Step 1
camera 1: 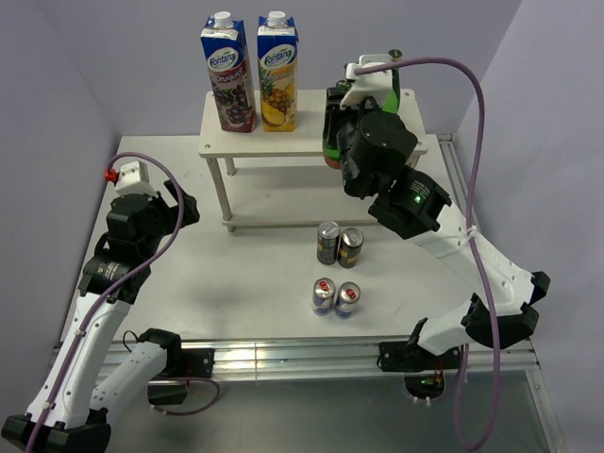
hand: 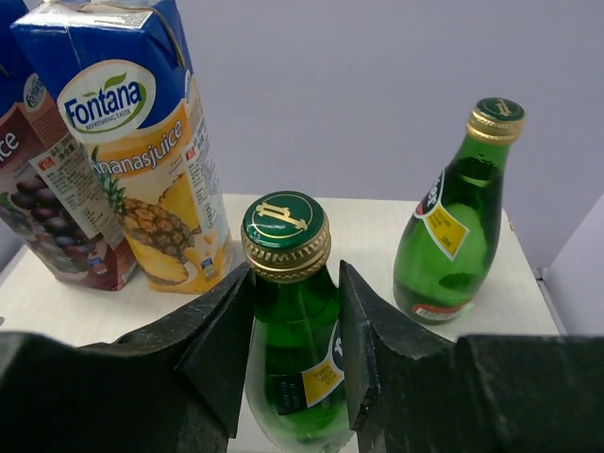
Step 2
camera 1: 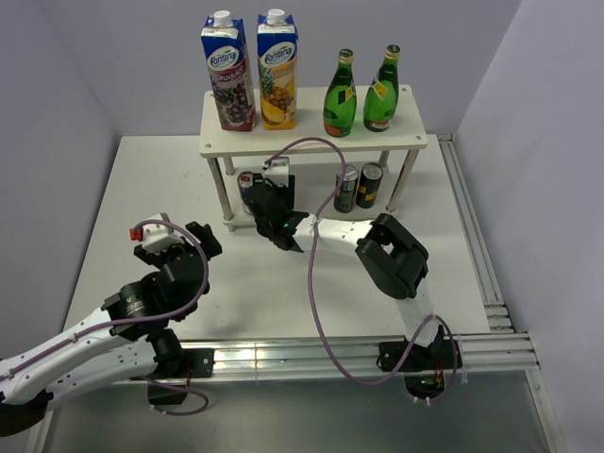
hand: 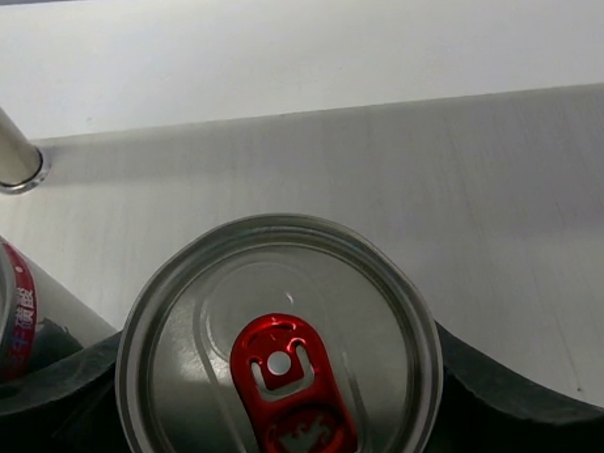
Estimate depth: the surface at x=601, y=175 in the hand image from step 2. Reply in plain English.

I'd estimate 24.9 cm.

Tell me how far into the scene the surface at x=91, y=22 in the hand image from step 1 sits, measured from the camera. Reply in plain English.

It's roughly 17.5 cm from the lens.

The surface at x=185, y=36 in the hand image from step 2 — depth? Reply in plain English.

39.7 cm.

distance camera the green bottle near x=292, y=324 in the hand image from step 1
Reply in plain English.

I'd say 13.4 cm.

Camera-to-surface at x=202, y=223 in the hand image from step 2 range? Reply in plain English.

24.6 cm from the camera.

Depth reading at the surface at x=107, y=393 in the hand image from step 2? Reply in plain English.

Depth: 8.3 cm.

